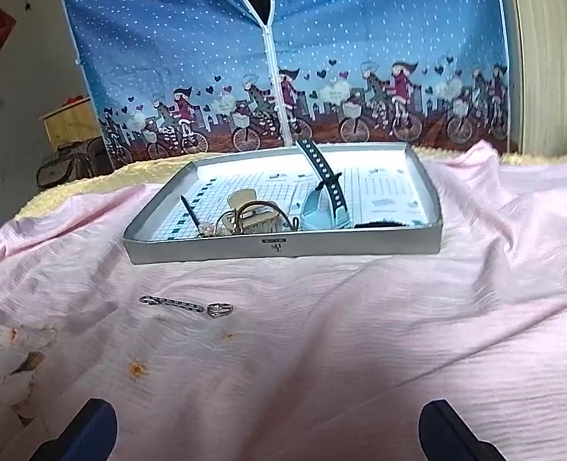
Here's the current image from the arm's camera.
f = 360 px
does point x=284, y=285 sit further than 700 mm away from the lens no
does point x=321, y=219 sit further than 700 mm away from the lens no
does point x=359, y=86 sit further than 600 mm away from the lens yes
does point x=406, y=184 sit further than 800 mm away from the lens no
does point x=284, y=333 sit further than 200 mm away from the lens yes
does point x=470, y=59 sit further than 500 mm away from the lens yes
